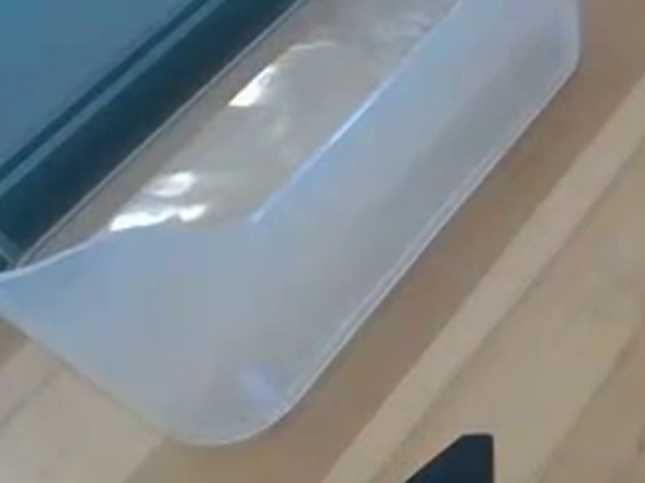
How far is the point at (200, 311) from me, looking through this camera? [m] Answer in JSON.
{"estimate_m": 0.193}

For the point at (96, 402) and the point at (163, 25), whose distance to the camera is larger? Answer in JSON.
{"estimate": "point at (163, 25)"}

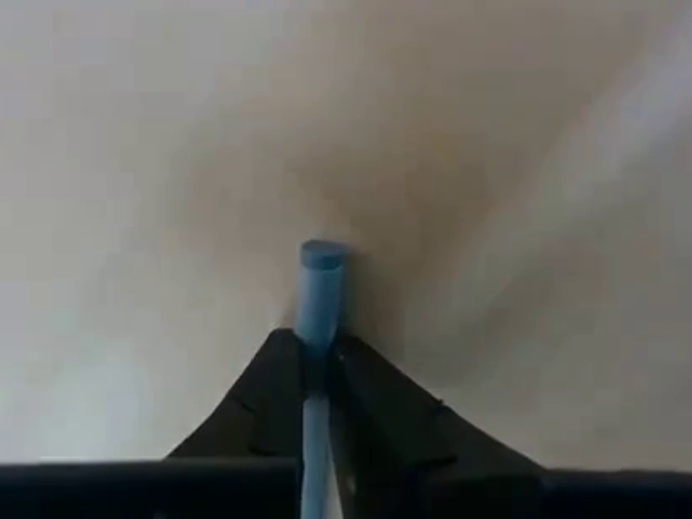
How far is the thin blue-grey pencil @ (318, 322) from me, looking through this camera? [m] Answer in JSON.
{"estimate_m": 0.104}

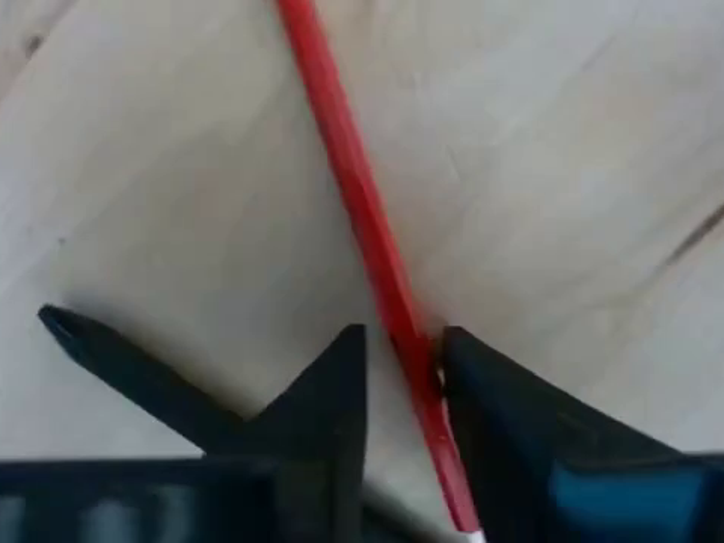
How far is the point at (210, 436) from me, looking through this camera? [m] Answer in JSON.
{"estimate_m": 0.083}

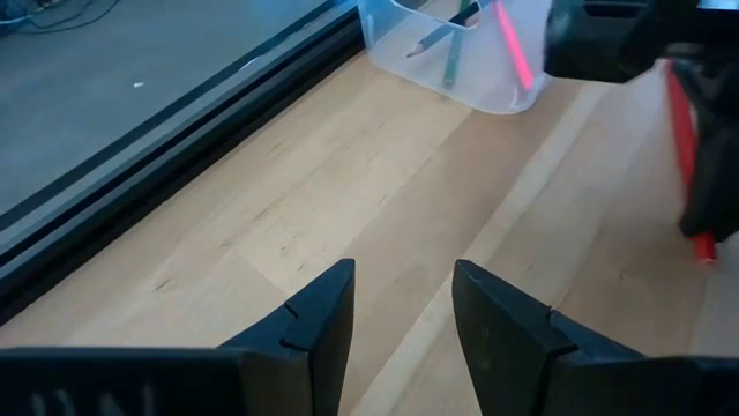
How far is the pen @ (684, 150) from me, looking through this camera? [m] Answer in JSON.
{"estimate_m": 0.214}

